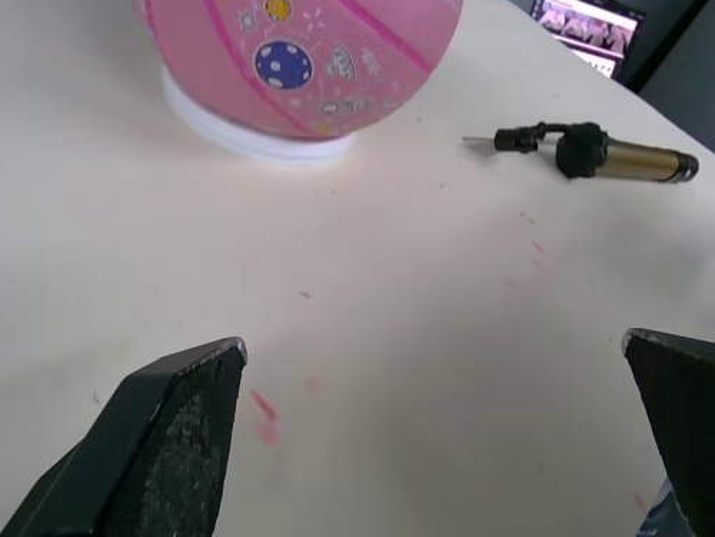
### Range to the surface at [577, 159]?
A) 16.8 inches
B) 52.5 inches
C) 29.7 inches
A

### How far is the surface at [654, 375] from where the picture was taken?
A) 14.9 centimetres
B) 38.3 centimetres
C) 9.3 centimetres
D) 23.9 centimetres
C

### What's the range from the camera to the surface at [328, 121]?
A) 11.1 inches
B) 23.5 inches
A

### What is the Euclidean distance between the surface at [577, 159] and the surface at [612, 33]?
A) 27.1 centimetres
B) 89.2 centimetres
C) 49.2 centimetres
B

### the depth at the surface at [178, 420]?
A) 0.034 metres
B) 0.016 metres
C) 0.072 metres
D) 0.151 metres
C

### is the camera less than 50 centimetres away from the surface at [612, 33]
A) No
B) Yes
A

